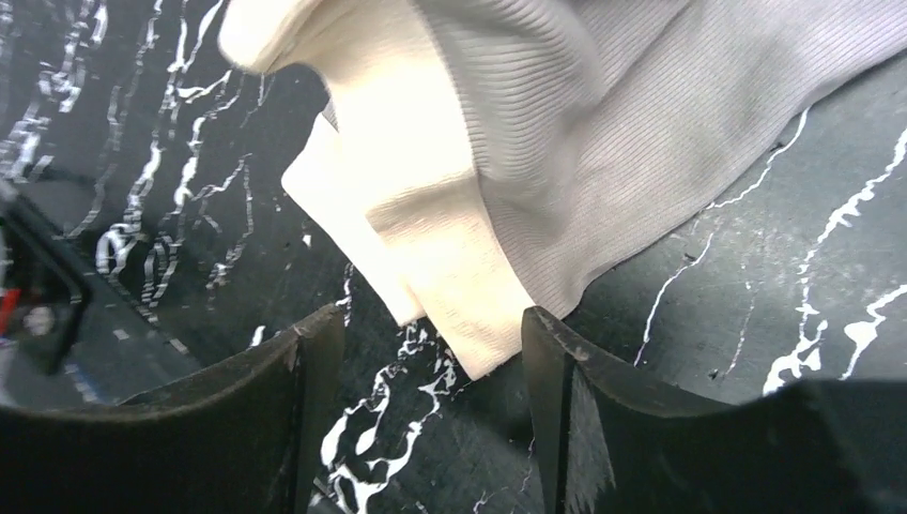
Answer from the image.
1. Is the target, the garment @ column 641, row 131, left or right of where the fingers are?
right
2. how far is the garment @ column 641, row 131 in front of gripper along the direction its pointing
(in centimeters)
~6.2 centimeters
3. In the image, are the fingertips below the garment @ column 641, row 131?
yes
